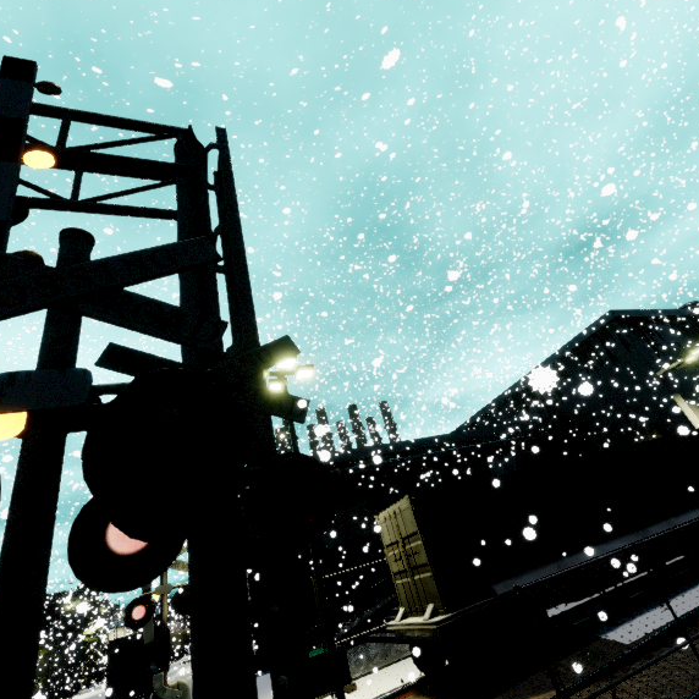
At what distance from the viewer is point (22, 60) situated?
3.67 meters

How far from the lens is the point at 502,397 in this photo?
143 feet

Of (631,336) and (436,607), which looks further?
(631,336)

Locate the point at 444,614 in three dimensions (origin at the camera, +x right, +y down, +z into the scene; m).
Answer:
(2.17, 6.01, 9.15)

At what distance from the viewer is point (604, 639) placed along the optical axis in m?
9.51

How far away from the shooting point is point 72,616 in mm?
57945

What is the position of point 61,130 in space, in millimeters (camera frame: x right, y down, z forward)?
(-3668, -2803, 4924)

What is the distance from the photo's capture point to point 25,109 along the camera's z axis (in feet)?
10.9

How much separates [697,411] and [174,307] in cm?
3897

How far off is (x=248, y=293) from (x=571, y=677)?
31.9ft

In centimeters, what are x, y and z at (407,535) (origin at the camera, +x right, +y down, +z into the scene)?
(154, 489, 1050)

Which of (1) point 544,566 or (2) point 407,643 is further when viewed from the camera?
(2) point 407,643

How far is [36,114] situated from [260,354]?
15.3ft

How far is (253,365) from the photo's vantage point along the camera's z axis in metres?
3.72

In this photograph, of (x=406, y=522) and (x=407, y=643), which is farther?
(x=407, y=643)

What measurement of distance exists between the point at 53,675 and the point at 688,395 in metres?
78.8

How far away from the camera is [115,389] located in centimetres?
217

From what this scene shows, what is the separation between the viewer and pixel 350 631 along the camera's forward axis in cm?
2073

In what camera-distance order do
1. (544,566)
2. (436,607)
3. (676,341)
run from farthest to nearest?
(676,341), (544,566), (436,607)

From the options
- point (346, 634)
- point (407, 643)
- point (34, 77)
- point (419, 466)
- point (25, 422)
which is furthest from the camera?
point (419, 466)

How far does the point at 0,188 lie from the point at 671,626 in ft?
41.4

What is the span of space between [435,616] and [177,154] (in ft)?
34.9

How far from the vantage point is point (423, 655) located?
10.5m
